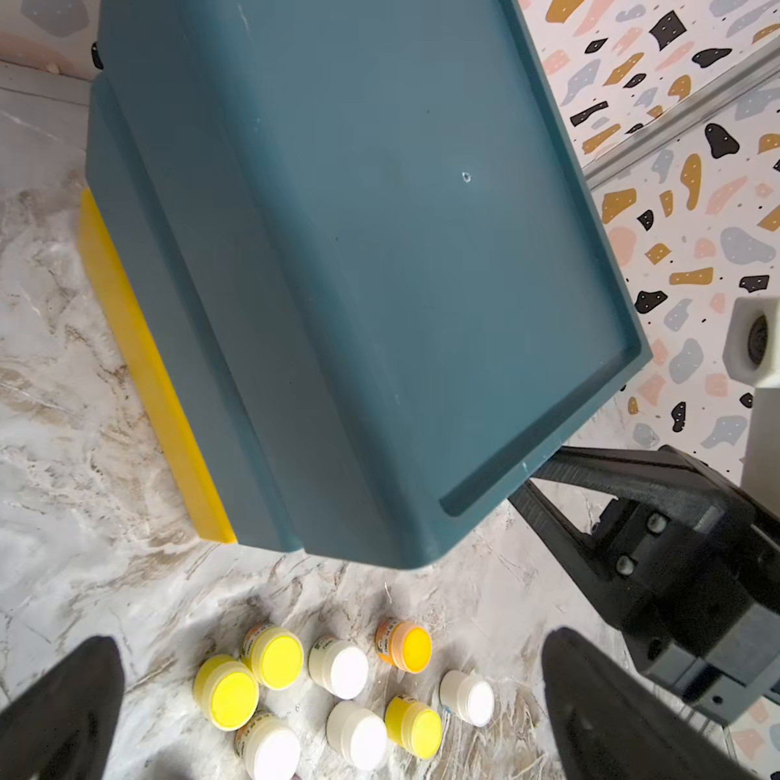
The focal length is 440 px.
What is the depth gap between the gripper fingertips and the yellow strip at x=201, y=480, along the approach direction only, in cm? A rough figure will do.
15 cm
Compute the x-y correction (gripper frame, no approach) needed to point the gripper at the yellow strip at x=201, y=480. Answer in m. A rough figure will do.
left 0.08 m / down 0.06 m
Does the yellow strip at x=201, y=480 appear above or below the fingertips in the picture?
above
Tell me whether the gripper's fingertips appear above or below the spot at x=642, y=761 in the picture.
above
